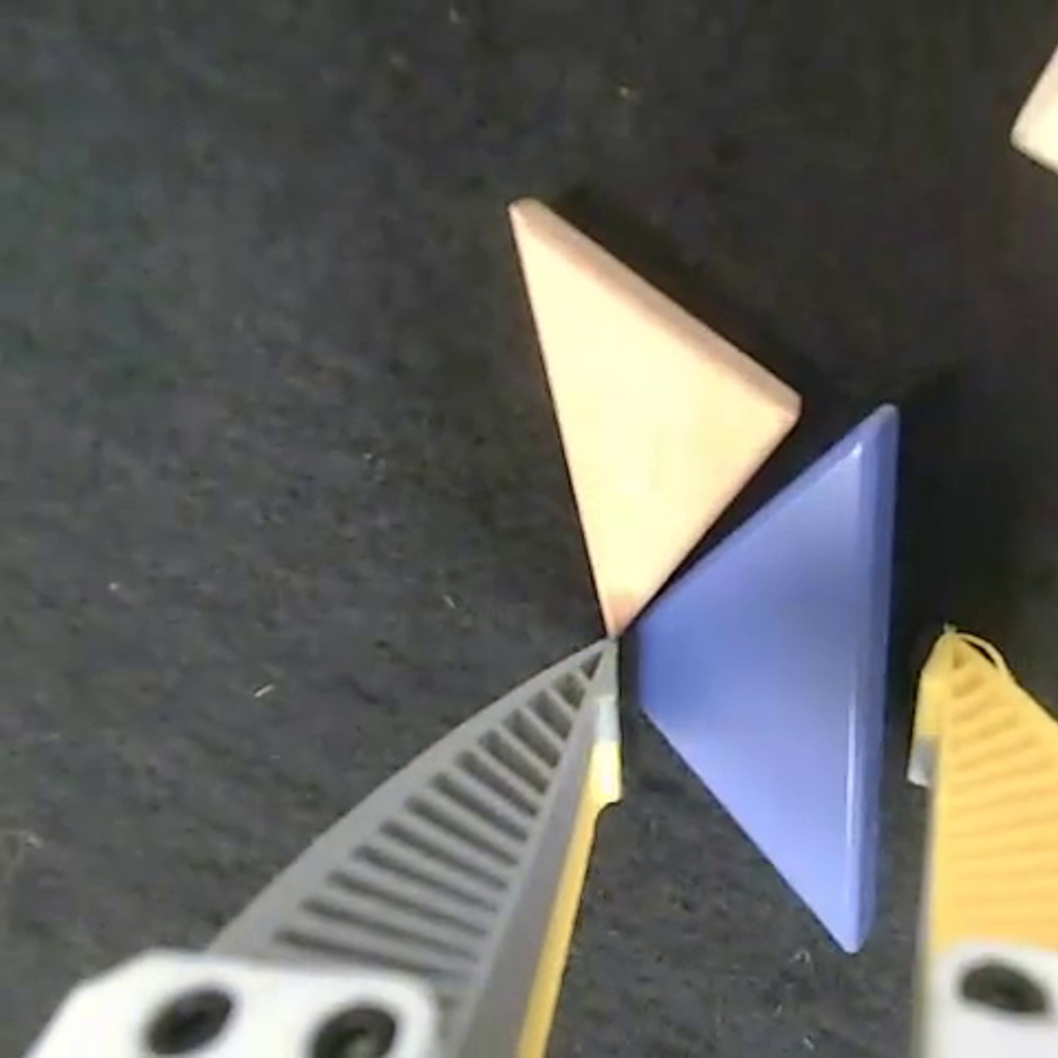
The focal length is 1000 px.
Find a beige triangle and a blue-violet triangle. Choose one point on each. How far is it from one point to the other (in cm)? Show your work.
Beige triangle: pixel (638, 422), depth ≈ 10.9 cm
Blue-violet triangle: pixel (781, 686), depth ≈ 11.3 cm
Gap in the image plane ≈ 3.3 cm
Depth gap = 11.3 - 10.9 = 0.4 cm
Distance = √(gap in the image plane² + depth gap²) = √(3.3² + 0.4²) = 3.3 cm
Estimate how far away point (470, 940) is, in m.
0.08
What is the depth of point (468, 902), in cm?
8.4
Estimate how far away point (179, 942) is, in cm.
15.1
